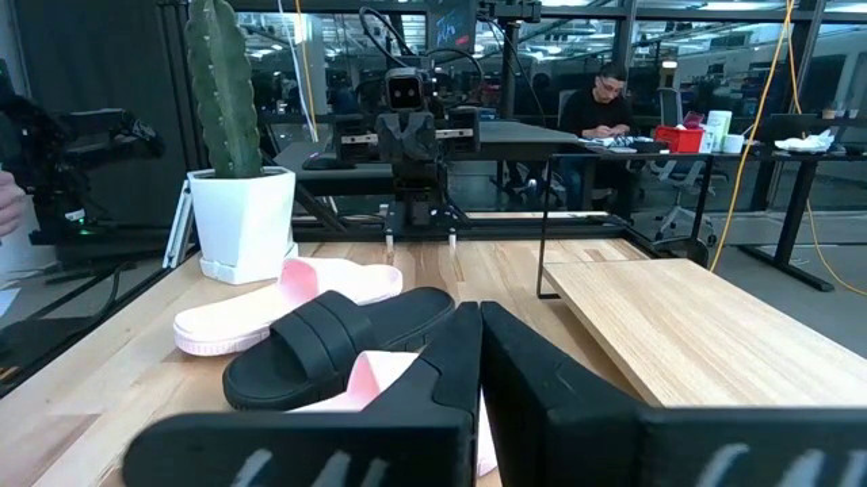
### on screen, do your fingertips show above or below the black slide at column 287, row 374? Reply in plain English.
In the image, the fingertips are above the black slide at column 287, row 374.

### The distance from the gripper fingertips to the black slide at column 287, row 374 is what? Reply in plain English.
Measured at the fingertips, my distance to the black slide at column 287, row 374 is 12.0 in.

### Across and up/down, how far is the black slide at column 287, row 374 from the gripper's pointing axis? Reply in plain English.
The sideways and vertical offset from the gripper's axis to the black slide at column 287, row 374 is 5.5 in to the left and 6.9 in down.

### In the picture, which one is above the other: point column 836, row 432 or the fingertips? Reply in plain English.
In the picture, the fingertips are above point column 836, row 432.

